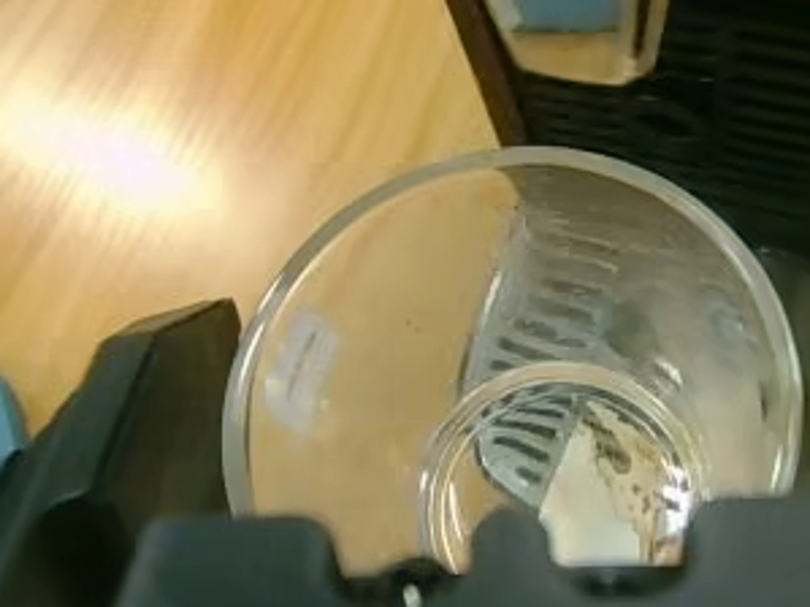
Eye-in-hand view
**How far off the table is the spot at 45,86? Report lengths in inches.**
Approximately 0.0 inches

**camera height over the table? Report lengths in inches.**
Approximately 8.5 inches

